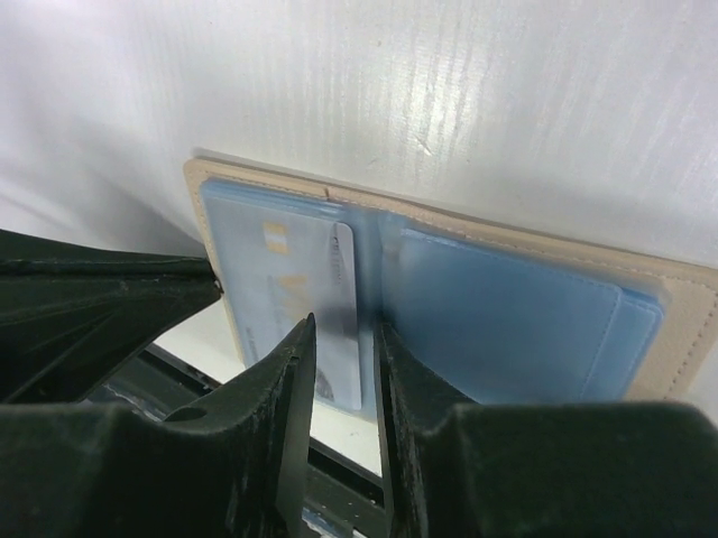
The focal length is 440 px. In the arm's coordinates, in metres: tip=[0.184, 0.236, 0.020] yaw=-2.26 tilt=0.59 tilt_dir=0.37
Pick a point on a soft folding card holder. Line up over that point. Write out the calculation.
Soft folding card holder: at (522, 316)
Going straight down, the gripper lands at: (344, 328)
Offset right in the picture ≈ 0.054 m
Offset up in the picture ≈ 0.025 m
Picture right, in the arm's axes = (cos(yaw), sin(yaw)) = (cos(-2.26), sin(-2.26)) = (-0.636, -0.772)
Picture up, in the arm's axes = (-sin(yaw), cos(yaw)) = (0.772, -0.636)
Move = offset right · picture right + offset up · picture up = 0.054 · (-0.636, -0.772) + 0.025 · (0.772, -0.636) = (-0.015, -0.058) m
Target = tip + move = (0.184, 0.236) + (-0.015, -0.058) = (0.169, 0.178) m
Length of the move = √((-0.015)² + (-0.058)²) = 0.060 m
Lined up before moving (within 0.02 m)? 0.060 ≥ 0.02, so no
